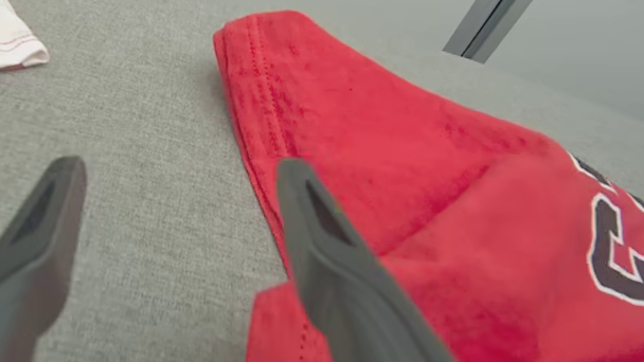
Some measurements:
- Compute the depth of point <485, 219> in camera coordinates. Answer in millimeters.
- The depth is 195 mm.
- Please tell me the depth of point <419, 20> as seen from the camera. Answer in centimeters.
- Depth: 73.1 cm.
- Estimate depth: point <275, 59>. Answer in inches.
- Close to 9.3 in.
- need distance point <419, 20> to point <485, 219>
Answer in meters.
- It's about 0.587 m.
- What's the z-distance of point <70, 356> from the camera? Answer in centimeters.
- About 14.3 cm from the camera.
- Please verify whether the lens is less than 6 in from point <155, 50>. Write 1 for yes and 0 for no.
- 0
